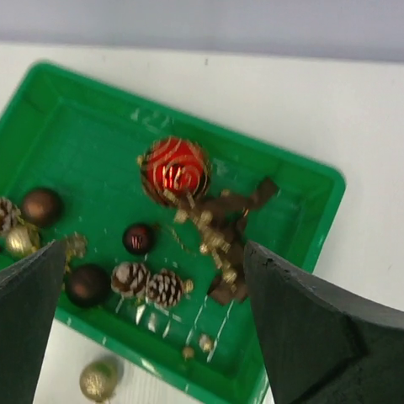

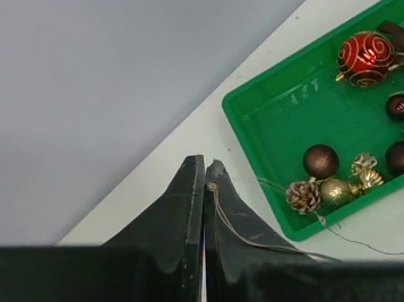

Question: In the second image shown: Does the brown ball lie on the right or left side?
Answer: Right.

